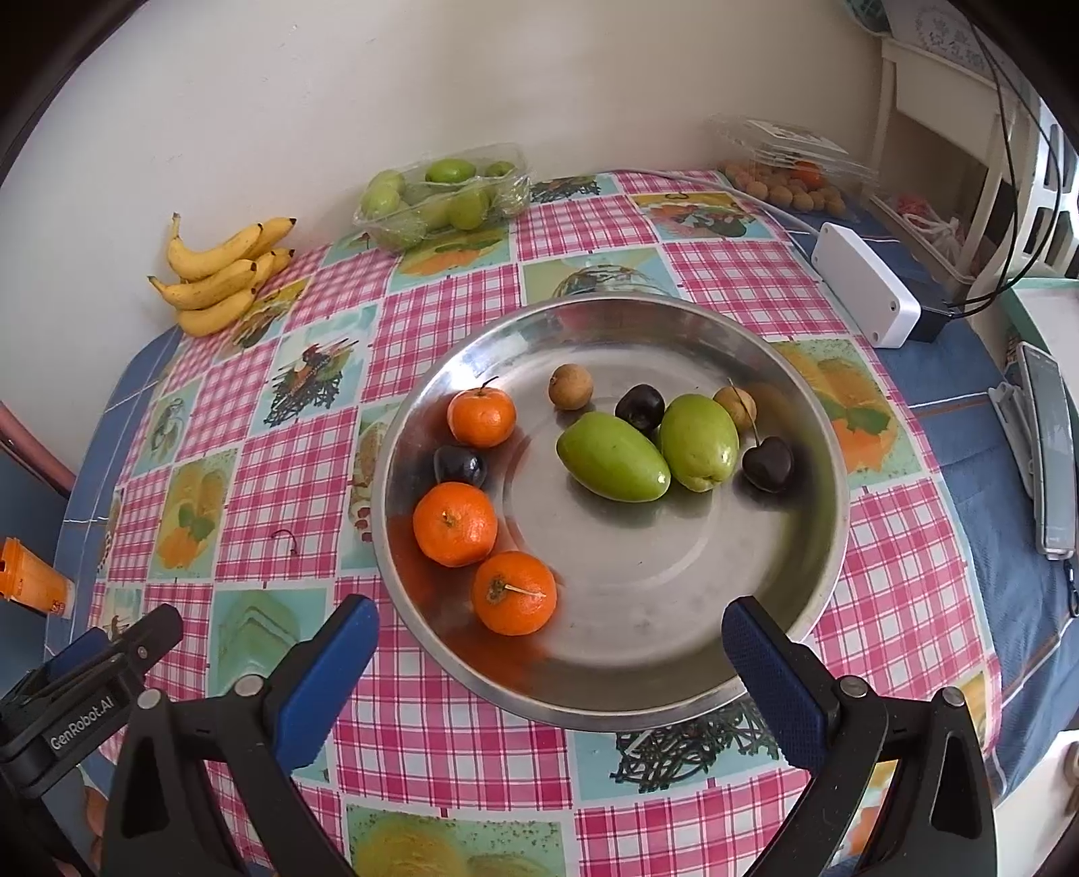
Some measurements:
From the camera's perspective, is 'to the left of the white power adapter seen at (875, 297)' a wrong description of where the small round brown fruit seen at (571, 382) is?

no

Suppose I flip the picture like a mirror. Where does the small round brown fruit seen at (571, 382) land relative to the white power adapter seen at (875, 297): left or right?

right

